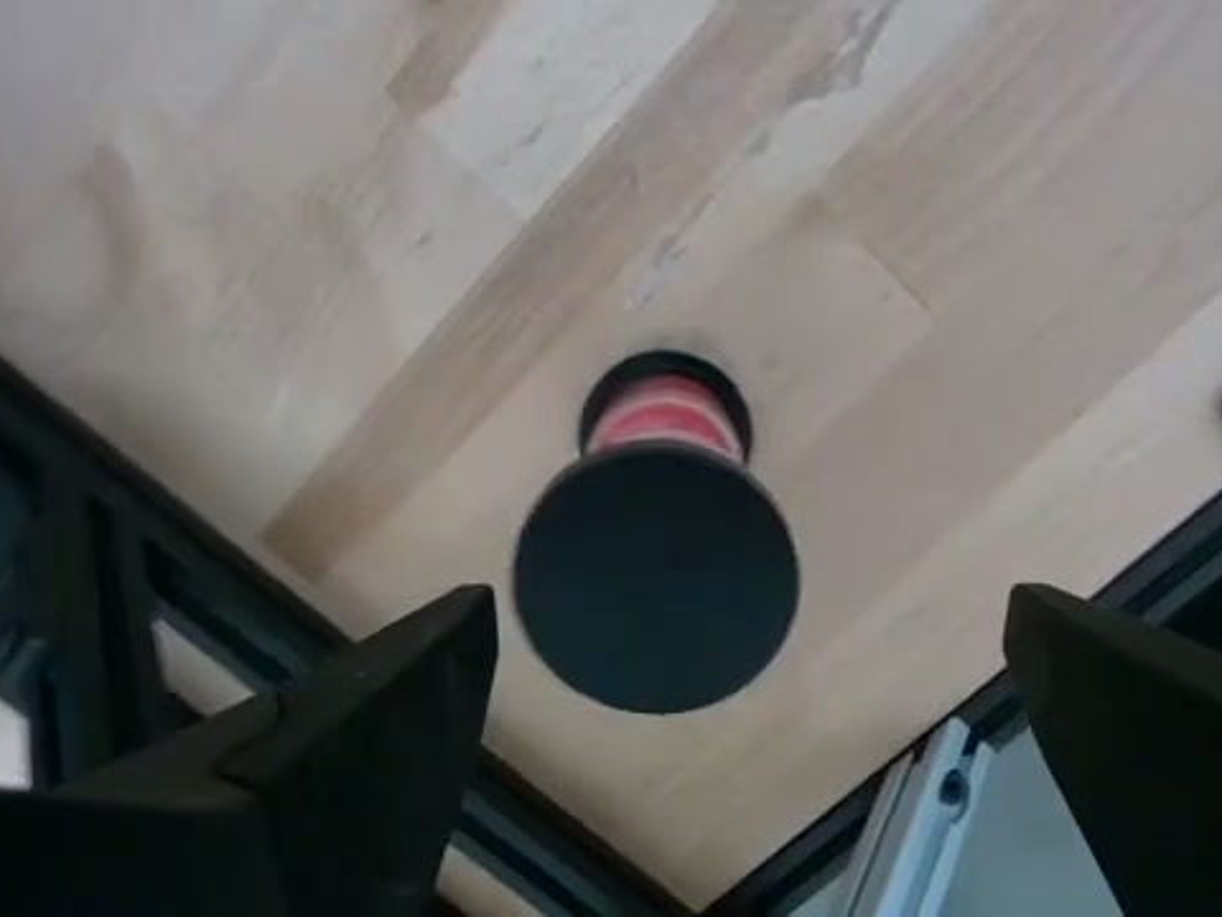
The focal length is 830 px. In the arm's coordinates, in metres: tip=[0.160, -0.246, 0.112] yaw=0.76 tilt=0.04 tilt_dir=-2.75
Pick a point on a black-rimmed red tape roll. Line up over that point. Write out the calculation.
Black-rimmed red tape roll: pixel (655, 571)
Spot straight below the gripper: (740, 549)
Error right in the image ~ -0.013 m
Error up in the image ~ -0.004 m
Image right, in the arm's axes = (cos(yaw), sin(yaw)) = (cos(0.76), sin(0.76)) = (0.725, 0.689)
Image up, in the arm's axes = (-sin(yaw), cos(yaw)) = (-0.689, 0.725)
Move = error right * image right + error up * image up = -0.013 * (0.725, 0.689) + (-0.004) * (-0.689, 0.725) = (-0.007, -0.012) m
New position = tip + move = (0.160, -0.246) + (-0.007, -0.012) = (0.153, -0.258) m
Distance to move = sqrt((-0.007)**2 + (-0.012)**2) = 0.014 m
Lined up before moving (within 0.02 m)? 0.014 < 0.02, so yes
